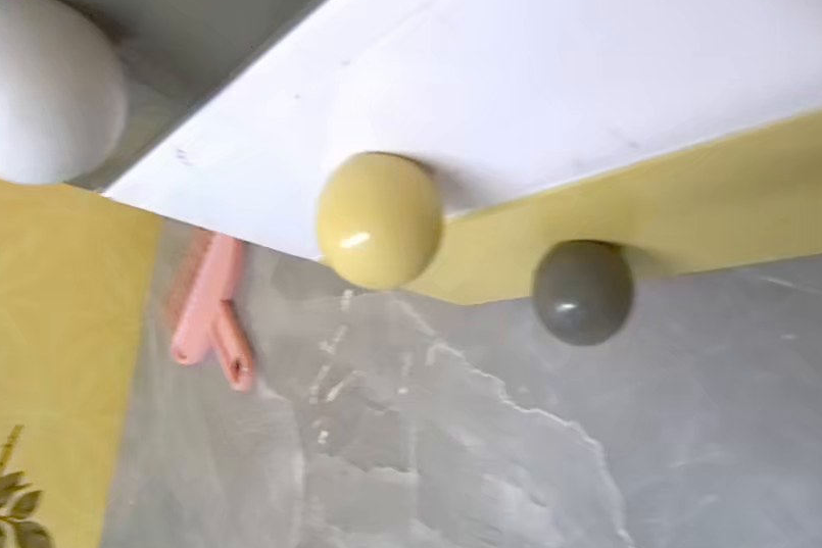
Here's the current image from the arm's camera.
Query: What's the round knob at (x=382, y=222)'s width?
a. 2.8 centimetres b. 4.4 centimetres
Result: a
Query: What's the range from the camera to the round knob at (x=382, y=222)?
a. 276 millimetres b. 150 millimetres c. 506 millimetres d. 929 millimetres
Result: b
